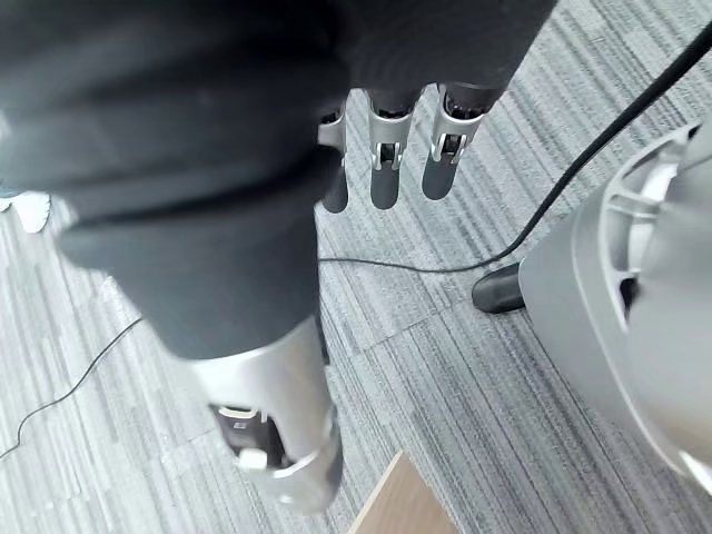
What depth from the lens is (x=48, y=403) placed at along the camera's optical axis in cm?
96.1

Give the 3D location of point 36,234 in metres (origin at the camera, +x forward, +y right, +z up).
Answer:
(0.999, -0.919, 0.136)

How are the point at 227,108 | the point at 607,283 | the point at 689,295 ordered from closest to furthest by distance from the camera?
1. the point at 227,108
2. the point at 689,295
3. the point at 607,283

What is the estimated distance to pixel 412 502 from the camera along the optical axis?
0.468 m

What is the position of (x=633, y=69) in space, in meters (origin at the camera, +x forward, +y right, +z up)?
(0.497, 0.431, 0.315)

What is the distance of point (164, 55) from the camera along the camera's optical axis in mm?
39

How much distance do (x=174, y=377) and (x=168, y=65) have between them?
35.01 inches

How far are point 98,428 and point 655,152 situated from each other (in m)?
1.174

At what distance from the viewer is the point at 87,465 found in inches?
35.48

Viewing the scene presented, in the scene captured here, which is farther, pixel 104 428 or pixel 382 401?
pixel 104 428

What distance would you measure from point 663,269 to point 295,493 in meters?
0.151

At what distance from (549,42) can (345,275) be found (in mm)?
513

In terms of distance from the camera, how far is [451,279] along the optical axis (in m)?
0.582

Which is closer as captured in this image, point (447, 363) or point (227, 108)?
point (227, 108)

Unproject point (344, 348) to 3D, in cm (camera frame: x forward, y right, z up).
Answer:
(65.3, -0.3, -13.3)

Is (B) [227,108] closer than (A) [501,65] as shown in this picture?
Yes

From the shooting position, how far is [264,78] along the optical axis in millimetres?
45

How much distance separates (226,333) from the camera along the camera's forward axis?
0.227 ft

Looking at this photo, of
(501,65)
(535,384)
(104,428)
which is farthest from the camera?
(104,428)

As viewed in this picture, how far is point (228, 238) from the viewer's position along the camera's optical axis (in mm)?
50

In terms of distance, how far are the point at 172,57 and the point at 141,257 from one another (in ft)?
0.095

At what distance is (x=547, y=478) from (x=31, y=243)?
4.606 ft

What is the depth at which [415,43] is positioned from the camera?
0.061 metres
